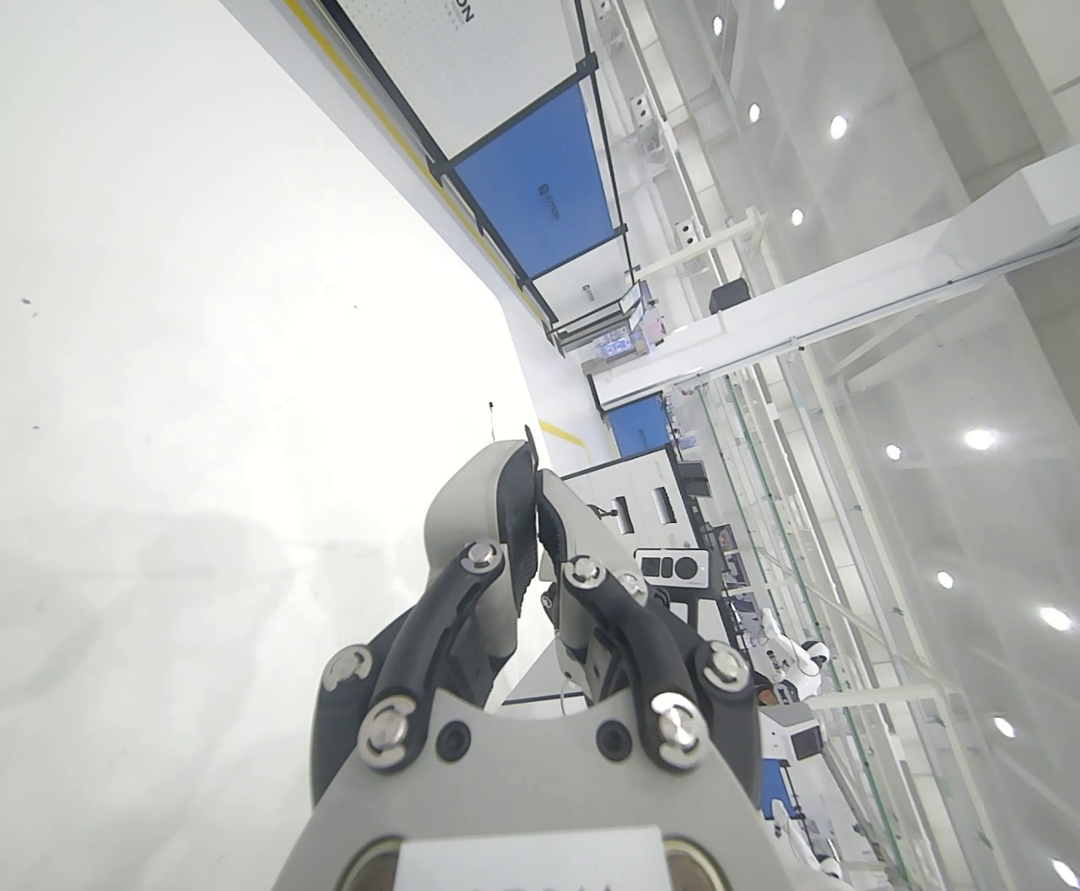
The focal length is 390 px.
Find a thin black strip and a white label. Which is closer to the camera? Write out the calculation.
Thin black strip: pixel (586, 66), depth ≈ 187.5 cm
White label: pixel (597, 858), depth ≈ 4.6 cm
Depths: 4.6 < 187.5
Answer: white label
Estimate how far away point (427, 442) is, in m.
0.37
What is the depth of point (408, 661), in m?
0.07
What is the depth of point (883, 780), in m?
3.68
